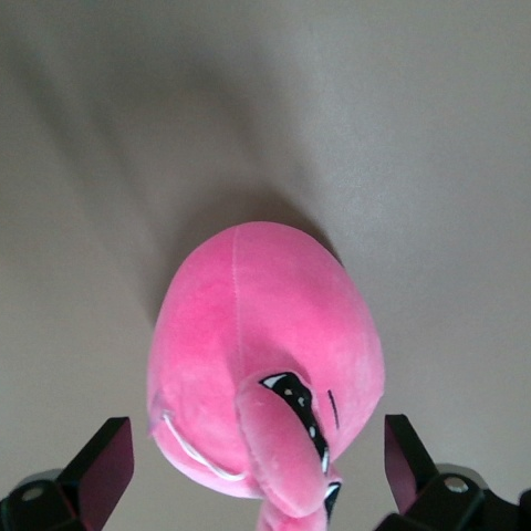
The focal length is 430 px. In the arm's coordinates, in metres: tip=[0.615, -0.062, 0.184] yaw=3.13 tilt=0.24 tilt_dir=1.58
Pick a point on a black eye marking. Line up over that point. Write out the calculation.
Black eye marking: pixel (285, 384)
Where the gripper would land: (264, 342)
Gap right in the image ≈ 0.010 m
Gap up in the image ≈ -0.011 m
Image right, in the arm's axes = (cos(yaw), sin(yaw)) = (cos(3.13), sin(3.13)) = (-1.000, 0.012)
Image up, in the arm's axes = (-sin(yaw), cos(yaw)) = (-0.012, -1.000)
Move = gap right × image right + gap up × image up = 0.010 × (-1.000, 0.012) + (-0.011) × (-0.012, -1.000) = (-0.010, 0.011) m
Target = tip + move = (0.615, -0.062) + (-0.010, 0.011) = (0.605, -0.051) m
Distance to move = √((-0.010)² + 0.011²) = 0.015 m
Lined up already (within 0.02 m)? 0.015 < 0.02, so yes
